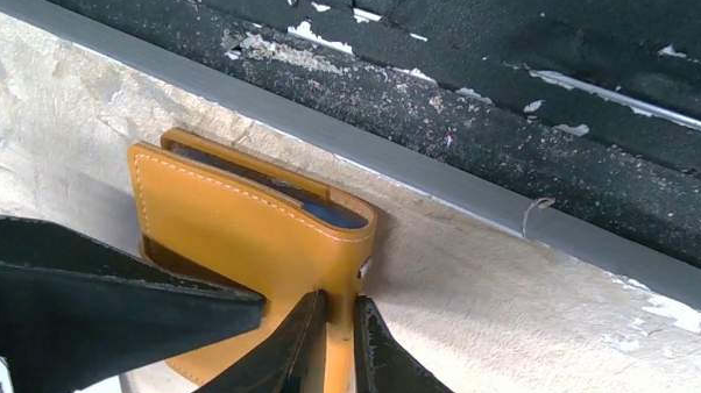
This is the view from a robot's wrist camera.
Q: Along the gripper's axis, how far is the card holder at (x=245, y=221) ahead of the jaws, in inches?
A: 0.6 in
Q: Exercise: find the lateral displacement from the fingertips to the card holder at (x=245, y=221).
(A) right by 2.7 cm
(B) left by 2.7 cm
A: (B) left by 2.7 cm
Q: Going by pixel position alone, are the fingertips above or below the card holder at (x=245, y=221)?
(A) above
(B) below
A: (B) below
